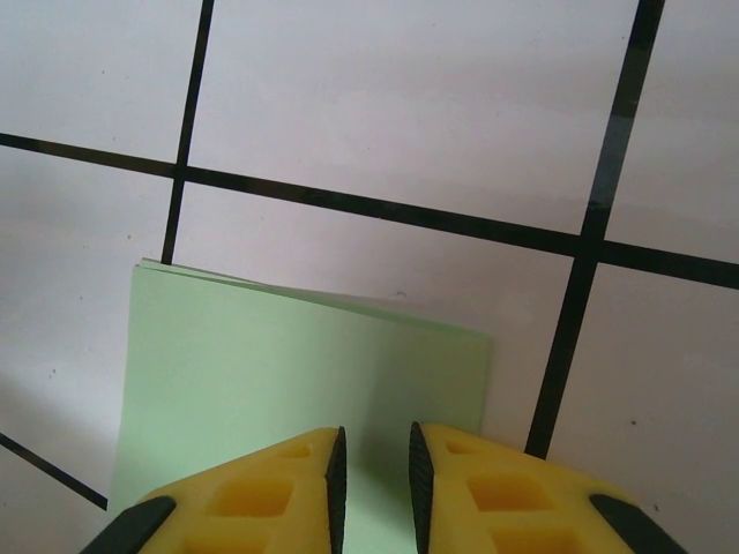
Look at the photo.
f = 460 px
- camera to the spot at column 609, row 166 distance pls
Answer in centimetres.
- Somewhere near 7.9 centimetres.
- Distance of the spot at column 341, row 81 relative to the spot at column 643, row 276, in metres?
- Just about 0.072 metres.
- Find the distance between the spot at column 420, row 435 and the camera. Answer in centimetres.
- That's 8.6 centimetres.
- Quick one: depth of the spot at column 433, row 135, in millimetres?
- It's roughly 92 millimetres from the lens.
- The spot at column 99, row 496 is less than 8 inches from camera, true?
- yep
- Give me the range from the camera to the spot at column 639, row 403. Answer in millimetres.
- Depth: 78 millimetres.
